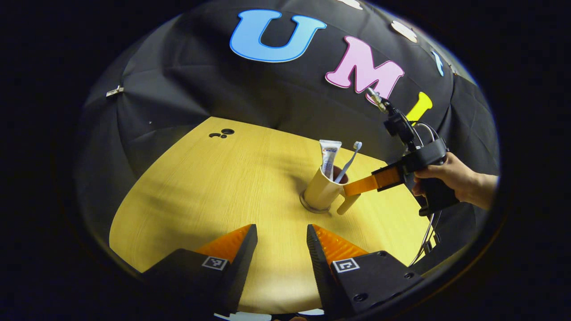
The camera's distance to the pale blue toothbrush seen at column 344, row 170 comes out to 12 inches.
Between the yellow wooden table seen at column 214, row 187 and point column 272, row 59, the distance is 21 inches.
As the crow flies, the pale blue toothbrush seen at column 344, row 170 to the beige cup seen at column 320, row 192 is 3 inches.
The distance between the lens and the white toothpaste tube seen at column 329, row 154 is 12 inches.
